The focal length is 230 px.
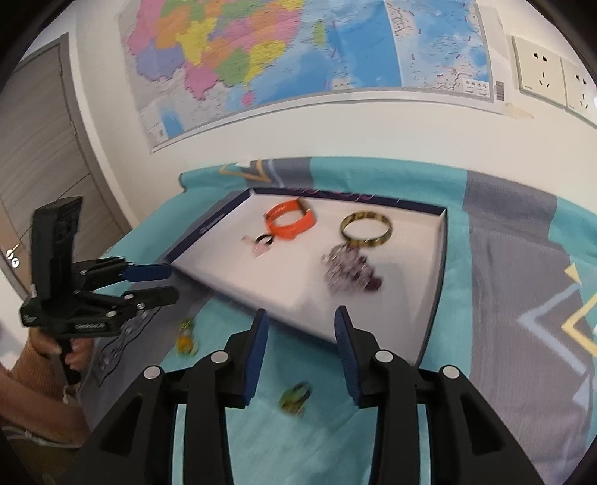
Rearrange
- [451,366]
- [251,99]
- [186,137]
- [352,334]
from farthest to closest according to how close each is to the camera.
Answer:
[186,137], [251,99], [352,334], [451,366]

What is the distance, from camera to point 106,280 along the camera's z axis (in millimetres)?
181

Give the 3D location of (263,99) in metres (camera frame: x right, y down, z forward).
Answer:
(-0.067, -0.288, 0.339)

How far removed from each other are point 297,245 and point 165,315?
0.180 meters

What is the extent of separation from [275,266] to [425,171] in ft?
0.814

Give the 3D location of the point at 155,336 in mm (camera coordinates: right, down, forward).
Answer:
(-162, 87, 208)

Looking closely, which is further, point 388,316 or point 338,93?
point 338,93

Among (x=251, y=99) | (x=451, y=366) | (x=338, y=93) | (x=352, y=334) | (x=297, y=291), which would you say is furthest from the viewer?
(x=251, y=99)

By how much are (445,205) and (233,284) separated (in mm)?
312

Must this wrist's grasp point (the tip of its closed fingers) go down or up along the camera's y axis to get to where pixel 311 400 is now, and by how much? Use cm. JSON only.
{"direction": "down", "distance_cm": 6.3}

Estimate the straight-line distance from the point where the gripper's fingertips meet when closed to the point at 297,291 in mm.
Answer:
85

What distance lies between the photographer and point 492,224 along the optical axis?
0.210 meters

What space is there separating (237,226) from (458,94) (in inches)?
14.81

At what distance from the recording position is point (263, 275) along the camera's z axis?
9.46 inches

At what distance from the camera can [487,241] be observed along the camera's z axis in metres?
0.195

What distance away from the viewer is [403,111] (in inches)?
9.84

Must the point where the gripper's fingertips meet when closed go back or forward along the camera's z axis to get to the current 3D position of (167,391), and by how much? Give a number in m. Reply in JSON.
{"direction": "back", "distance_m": 0.069}

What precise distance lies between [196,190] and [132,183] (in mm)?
715

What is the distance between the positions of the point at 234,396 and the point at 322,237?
22.0 centimetres

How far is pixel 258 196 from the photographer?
0.363 m

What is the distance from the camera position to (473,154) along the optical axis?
23.0 centimetres

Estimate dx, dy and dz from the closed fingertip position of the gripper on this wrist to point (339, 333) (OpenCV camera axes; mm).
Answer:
(18, 0, -24)

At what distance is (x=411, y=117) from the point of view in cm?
25.0

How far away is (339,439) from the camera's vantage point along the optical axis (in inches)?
4.40

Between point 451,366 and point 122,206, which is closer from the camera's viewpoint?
point 451,366

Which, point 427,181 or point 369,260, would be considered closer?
point 369,260

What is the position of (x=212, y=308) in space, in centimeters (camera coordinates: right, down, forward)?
(-9.2, 5.3, 22.3)
